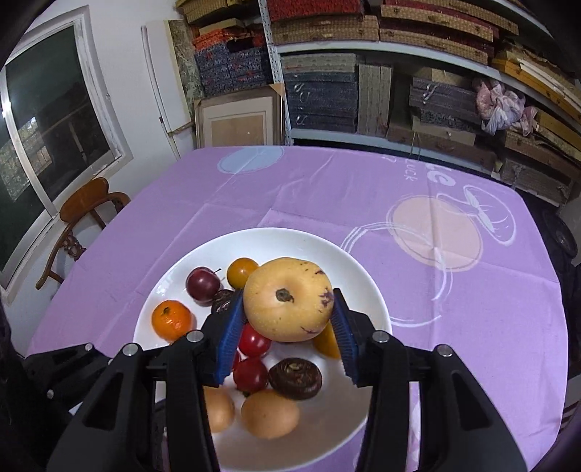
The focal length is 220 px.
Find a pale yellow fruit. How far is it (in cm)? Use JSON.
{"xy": [287, 294], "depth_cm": 10.3}
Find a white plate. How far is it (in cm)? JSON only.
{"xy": [331, 416], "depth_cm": 13.7}
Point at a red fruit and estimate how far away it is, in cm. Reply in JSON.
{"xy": [253, 345], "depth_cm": 17.8}
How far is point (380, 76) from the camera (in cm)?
79.5
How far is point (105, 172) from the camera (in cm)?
93.9
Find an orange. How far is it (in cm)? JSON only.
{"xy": [172, 320], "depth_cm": 19.0}
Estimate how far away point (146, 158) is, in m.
1.129
